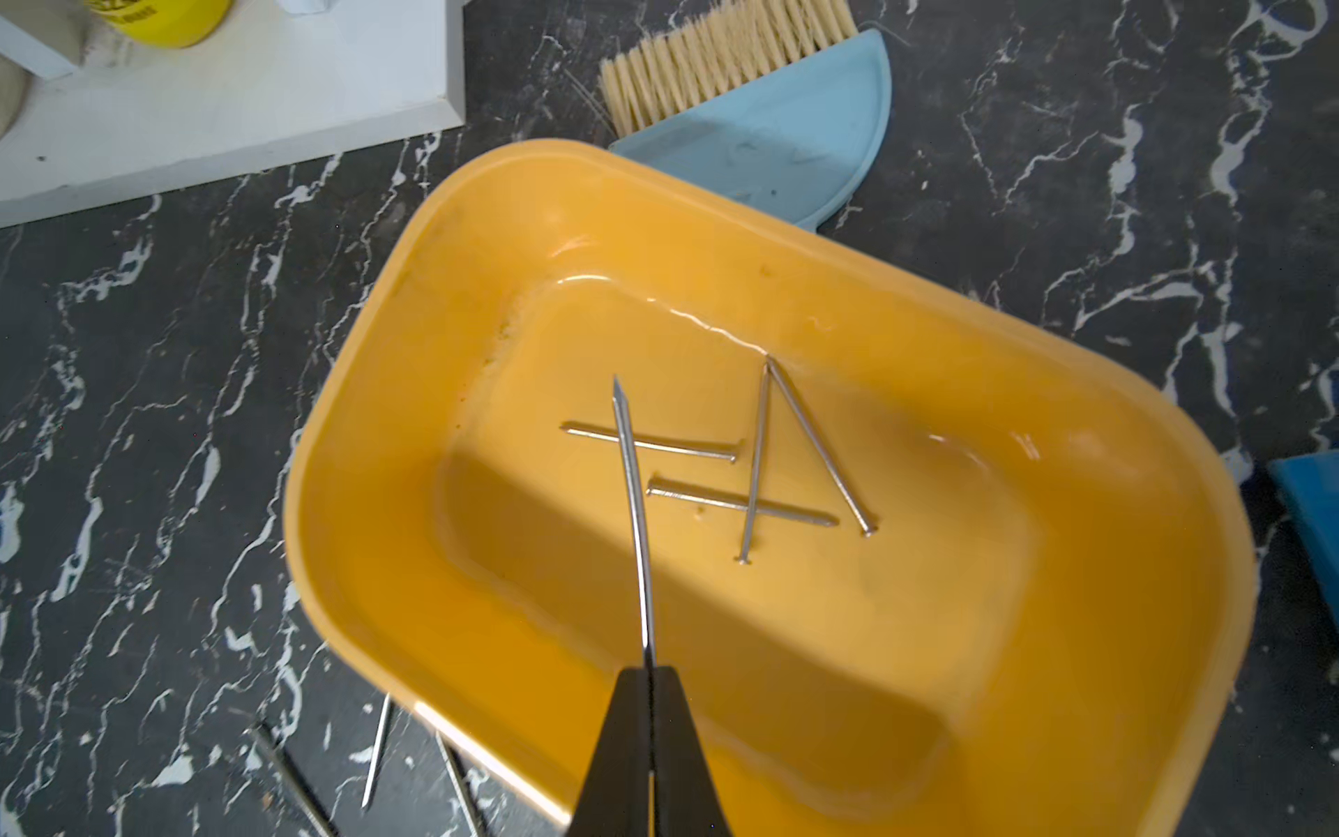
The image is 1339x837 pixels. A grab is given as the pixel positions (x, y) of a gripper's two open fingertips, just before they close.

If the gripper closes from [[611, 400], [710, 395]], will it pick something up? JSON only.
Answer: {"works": false, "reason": "misses"}

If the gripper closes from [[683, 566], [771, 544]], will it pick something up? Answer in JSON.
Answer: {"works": false, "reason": "misses"}

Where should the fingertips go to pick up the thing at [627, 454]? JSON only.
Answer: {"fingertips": [[602, 601], [713, 604]]}

